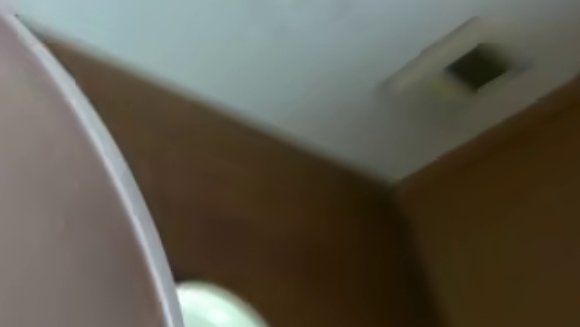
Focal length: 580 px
How far from the camera would you say the spot at pixel (99, 178) is? 0.099 metres.
How far from the camera would you say the spot at pixel (469, 284) is? 0.844 metres.
How far from the camera would you say the spot at pixel (115, 26) is? 0.550 metres.
How far from the camera would you say the spot at pixel (198, 191) is? 0.574 metres.
How far from the camera would you say the spot at pixel (97, 309) is? 0.104 metres.
